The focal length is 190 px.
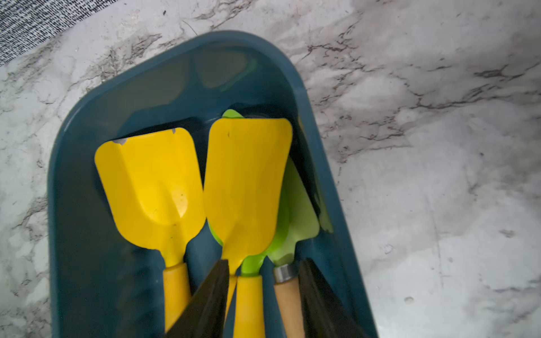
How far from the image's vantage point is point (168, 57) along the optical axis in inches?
4.27

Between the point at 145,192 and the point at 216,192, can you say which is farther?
the point at 145,192

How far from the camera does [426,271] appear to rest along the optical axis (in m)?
0.120

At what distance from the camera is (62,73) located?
231mm

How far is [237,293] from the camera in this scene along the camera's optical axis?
0.402 ft

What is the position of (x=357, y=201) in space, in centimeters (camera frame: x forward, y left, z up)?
(13.4, -6.7, -2.5)

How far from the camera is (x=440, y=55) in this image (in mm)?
130

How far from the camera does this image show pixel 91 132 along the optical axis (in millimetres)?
134

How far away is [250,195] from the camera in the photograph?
0.117 metres

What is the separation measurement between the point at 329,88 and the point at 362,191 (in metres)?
0.076

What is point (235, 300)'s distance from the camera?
0.471 feet

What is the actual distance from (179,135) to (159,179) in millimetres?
36

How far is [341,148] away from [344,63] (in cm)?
6.1

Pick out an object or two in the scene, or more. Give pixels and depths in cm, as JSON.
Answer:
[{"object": "yellow shovel", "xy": [246, 187], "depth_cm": 11.7}, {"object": "wooden handle", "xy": [288, 304], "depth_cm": 11.7}]

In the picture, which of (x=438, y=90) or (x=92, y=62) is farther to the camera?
(x=92, y=62)

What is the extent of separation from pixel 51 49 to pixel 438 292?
17.77 inches

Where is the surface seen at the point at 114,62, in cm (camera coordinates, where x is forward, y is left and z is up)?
(21.2, 16.6, 10.6)

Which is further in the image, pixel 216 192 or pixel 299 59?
pixel 299 59
